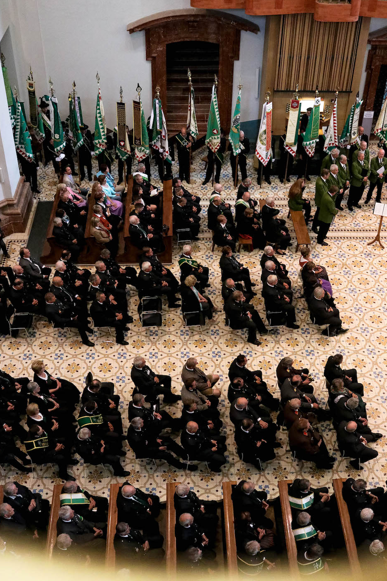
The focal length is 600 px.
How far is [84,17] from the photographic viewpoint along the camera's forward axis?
1407cm

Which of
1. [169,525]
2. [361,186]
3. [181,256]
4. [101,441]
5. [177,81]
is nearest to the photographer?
[169,525]

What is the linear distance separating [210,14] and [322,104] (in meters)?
3.32

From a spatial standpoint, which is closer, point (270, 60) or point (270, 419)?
point (270, 419)

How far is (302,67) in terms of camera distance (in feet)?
44.8

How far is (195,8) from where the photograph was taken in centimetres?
1373

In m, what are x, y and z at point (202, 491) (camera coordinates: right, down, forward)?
(0.11, 2.66, 7.96)

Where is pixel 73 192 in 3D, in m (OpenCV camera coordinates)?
(-2.43, -1.98, 12.17)

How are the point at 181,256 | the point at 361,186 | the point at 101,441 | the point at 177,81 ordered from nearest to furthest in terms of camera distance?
the point at 101,441 < the point at 181,256 < the point at 361,186 < the point at 177,81

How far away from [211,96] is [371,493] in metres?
10.4

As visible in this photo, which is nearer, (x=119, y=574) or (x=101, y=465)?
(x=119, y=574)

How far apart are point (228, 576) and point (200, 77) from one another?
16534mm

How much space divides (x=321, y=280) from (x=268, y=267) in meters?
0.99

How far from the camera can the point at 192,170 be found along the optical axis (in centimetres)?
1474

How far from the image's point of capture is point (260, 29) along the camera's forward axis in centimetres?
1425

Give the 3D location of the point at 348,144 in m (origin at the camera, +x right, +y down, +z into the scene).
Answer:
(3.69, -3.47, 14.31)

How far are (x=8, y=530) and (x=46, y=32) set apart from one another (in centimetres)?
1163

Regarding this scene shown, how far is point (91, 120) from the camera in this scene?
15.5 meters

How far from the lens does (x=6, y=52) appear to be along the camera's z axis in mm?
14011

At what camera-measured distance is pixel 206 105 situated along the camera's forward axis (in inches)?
628

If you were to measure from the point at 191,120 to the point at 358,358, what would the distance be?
22.9ft

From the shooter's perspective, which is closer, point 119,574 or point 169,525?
point 119,574

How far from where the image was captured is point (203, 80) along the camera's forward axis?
1633cm
